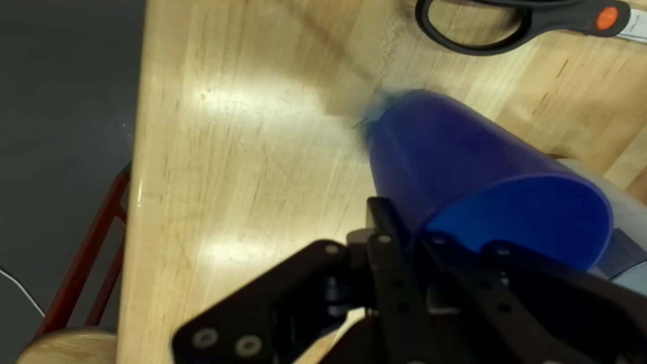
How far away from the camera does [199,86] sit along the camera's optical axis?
0.20 m

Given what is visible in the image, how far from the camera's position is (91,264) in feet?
3.17

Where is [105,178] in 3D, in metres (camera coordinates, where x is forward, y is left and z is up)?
(1.312, 0.773, 0.012)

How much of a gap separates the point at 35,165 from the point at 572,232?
1533mm

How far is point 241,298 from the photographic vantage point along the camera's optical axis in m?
0.10

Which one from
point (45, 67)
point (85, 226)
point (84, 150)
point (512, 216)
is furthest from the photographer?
point (85, 226)

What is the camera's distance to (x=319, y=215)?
262mm

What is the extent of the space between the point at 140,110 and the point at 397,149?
0.14m

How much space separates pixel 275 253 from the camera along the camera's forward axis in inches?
10.81

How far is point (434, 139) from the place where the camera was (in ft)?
0.53

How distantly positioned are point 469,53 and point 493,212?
8.4cm

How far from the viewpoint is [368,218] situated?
0.15 m

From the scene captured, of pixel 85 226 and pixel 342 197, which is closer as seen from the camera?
pixel 342 197

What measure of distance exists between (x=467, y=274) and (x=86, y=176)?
1475mm

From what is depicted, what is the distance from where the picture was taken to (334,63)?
0.668ft

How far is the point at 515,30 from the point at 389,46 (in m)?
0.07

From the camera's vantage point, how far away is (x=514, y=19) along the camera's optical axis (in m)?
0.20

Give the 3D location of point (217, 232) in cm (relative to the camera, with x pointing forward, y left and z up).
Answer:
(25.6, 7.4, -3.5)

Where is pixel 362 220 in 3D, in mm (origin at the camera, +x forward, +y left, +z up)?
(268, -28, -28)

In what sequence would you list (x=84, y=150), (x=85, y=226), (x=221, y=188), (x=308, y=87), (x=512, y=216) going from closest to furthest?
(x=512, y=216) < (x=308, y=87) < (x=221, y=188) < (x=84, y=150) < (x=85, y=226)

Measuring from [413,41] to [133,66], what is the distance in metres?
1.14
